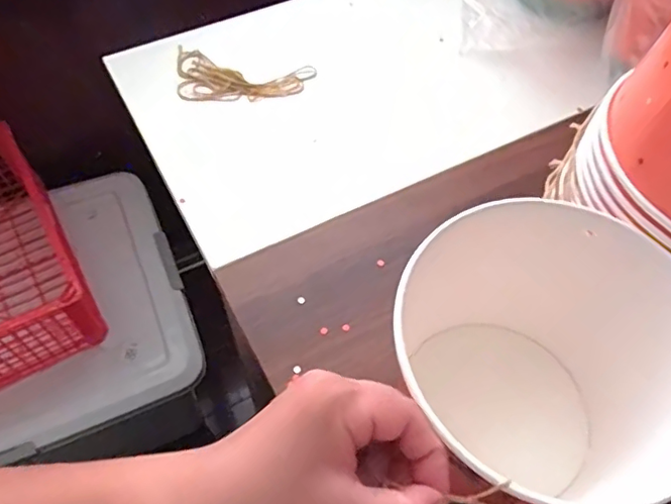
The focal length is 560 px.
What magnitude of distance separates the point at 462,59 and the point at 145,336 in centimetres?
59.7

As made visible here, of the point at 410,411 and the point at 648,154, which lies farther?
the point at 648,154

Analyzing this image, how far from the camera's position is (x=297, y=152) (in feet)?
1.757

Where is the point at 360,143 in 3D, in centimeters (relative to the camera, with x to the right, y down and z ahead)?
(2.5, -10.5, 55.2)

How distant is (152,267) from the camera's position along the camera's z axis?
0.931m

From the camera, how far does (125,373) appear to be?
0.836m

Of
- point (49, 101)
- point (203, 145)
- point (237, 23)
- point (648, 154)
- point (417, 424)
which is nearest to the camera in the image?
point (417, 424)

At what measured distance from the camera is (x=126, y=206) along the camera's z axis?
3.259 feet

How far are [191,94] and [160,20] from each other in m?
0.422

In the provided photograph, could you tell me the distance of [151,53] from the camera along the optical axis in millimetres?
591

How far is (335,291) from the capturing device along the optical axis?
442mm

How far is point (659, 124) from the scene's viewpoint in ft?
0.963

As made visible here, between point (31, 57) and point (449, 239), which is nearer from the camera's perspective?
point (449, 239)

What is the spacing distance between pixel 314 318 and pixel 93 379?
0.545 m

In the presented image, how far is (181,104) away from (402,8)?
28.3 cm

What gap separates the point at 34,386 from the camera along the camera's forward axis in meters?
0.818

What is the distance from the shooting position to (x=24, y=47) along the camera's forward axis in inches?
30.63

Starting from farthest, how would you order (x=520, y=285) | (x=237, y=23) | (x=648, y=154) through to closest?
(x=237, y=23) > (x=520, y=285) > (x=648, y=154)

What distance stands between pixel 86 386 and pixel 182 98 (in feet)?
1.603

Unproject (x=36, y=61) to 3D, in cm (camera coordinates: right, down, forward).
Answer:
(-42.6, -27.2, 80.8)

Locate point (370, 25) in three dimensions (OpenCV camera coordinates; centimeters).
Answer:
(3.9, -25.1, 63.3)

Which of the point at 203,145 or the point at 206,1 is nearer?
the point at 203,145

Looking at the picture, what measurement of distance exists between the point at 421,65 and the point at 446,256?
305 millimetres
